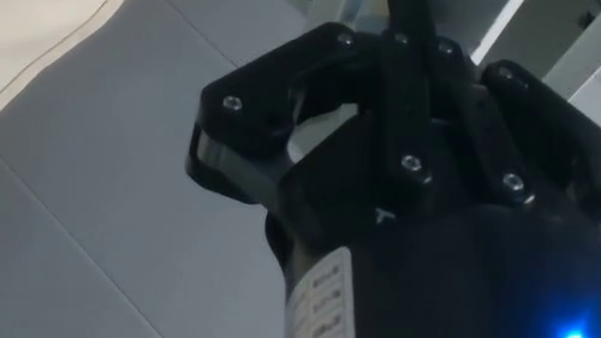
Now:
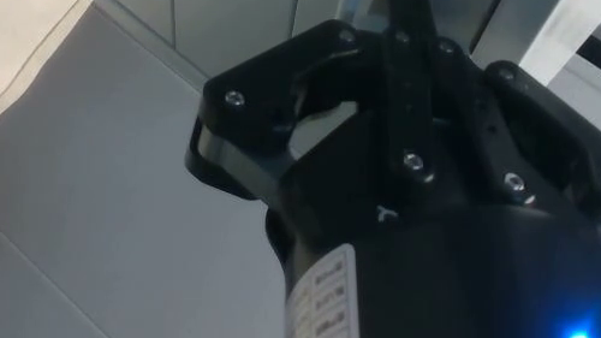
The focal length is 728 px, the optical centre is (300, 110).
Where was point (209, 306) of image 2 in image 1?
[218, 260]
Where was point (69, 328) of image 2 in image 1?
[79, 271]
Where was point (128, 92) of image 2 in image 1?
[154, 48]
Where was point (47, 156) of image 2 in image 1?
[69, 103]
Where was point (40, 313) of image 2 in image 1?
[51, 253]
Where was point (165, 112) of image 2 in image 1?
[189, 71]
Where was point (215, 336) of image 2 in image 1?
[222, 289]
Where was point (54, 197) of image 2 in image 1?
[74, 143]
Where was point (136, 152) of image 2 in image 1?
[158, 106]
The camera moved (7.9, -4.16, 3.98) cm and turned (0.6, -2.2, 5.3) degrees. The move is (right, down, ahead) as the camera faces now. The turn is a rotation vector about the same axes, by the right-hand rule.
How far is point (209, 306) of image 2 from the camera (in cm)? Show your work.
Same point in image 1: (218, 260)
Lens distortion: small
With the camera's turn undone = (218, 260) rotated by (-0.6, 2.2, -5.3) degrees = (261, 273)
Disparity in x = 261 − 209 = 52 px
Pixels from centre = 261 − 300 = -39 px
Depth = (focal length × move right − pixels from centre × move ahead) / disparity = (728 × 7.9 − (-39) × 3.98) / 52 = (5751.2 − (-155.22)) / 52 = 5906.42 / 52 = 113.6 cm
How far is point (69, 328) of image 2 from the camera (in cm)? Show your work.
Same point in image 1: (79, 271)
Lens distortion: small
With the camera's turn undone = (79, 271) rotated by (-0.6, 2.2, -5.3) degrees = (125, 296)
Disparity in x = 125 − 69 = 56 px
Pixels from centre = 125 − 300 = -175 px
Depth = (focal length × move right − pixels from centre × move ahead) / disparity = (728 × 7.9 − (-175) × 3.98) / 56 = (5751.2 − (-696.5)) / 56 = 6447.7 / 56 = 115.1 cm
